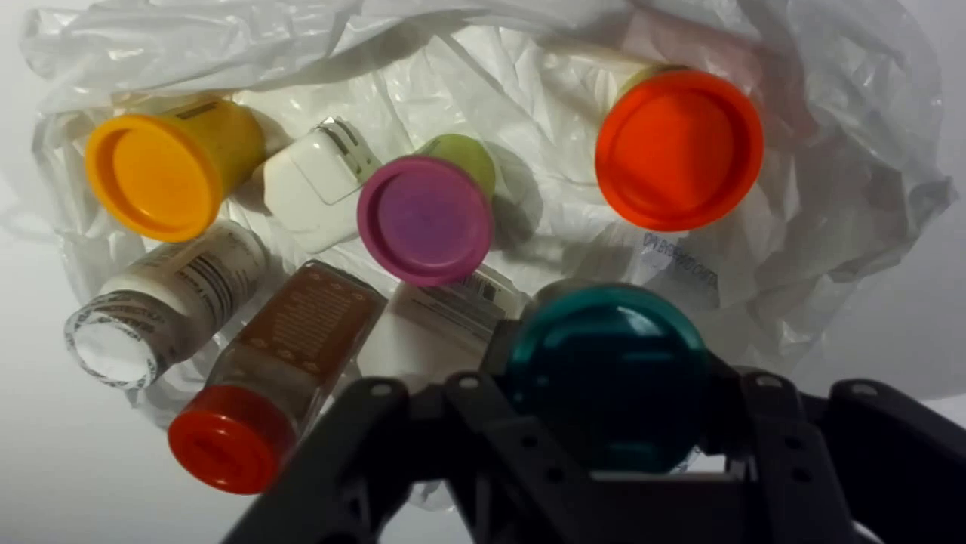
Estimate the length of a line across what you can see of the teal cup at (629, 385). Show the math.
True size ≈ 5.2 cm
Edges: (537, 309), (697, 442)
Size in pixels = √((697 - 537)² + (442 - 309)²) = 208 px
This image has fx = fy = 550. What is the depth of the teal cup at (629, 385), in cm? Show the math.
Depth = focal length · true size / size in pixels = 550 · 5.2 / 208 = 13.8 cm
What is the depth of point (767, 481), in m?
0.086
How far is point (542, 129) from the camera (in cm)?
22.5
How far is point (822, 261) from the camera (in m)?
0.178
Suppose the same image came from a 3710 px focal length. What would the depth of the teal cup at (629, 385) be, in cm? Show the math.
Depth = focal length · true size / size in pixels = 3710 · 5.2 / 208 = 92.8 cm
